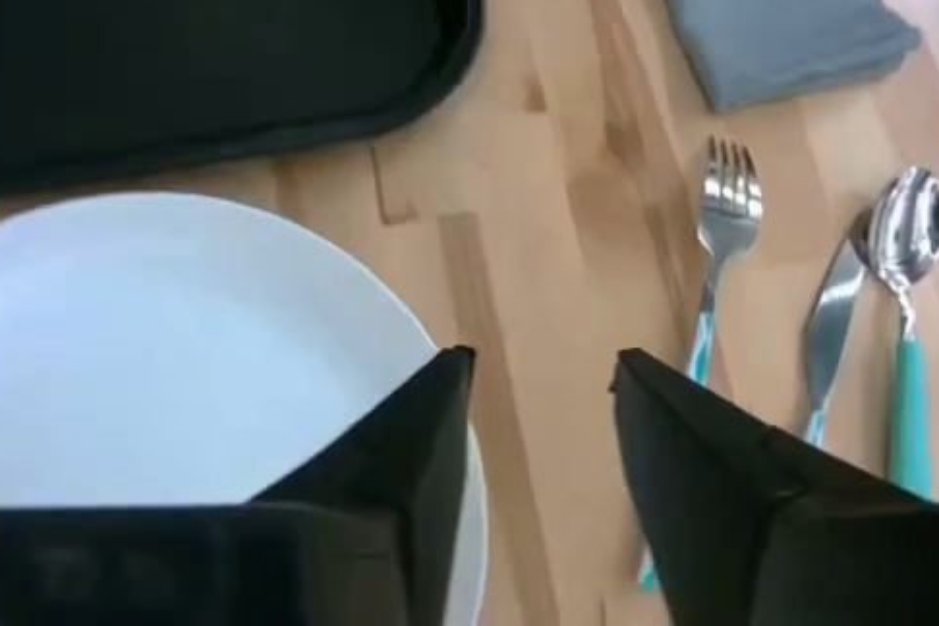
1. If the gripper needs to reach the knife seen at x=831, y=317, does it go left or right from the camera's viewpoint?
Right
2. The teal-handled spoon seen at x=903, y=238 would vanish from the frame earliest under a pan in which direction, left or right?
Left
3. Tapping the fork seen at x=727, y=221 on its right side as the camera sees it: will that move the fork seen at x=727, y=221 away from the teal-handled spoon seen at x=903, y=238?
Yes
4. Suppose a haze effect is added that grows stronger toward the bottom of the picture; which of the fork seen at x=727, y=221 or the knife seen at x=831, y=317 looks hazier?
The knife
